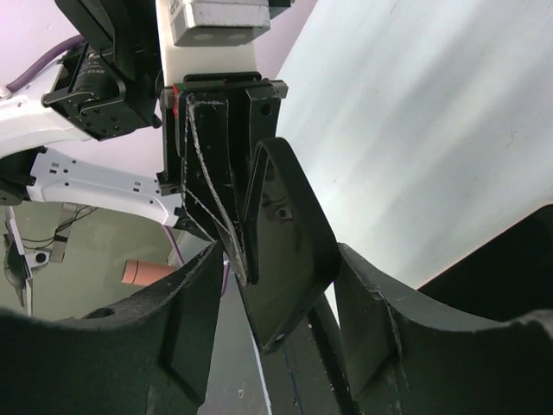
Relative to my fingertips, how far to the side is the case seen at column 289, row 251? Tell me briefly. 0.006 m right, approximately.
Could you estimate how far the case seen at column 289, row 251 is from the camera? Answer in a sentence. I'd estimate 0.157 m.
